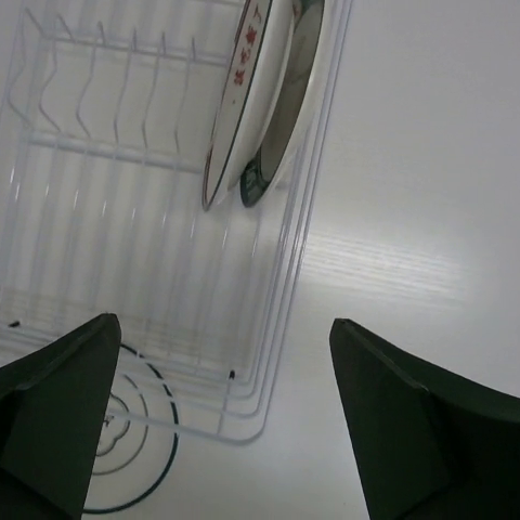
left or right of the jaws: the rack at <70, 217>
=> left
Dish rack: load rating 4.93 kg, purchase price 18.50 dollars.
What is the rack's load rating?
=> 4.93 kg
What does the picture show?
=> A white wire dish rack holding two upright dishes sits on a white surface, with a round patterned item at the lower left and dark gripper jaws in front.
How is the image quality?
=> The image is rather dim and slightly soft, with a glare on the white surface.
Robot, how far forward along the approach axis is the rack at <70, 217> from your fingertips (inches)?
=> about 9.6 inches
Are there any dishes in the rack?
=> Yes, dishes are standing upright in the rack.
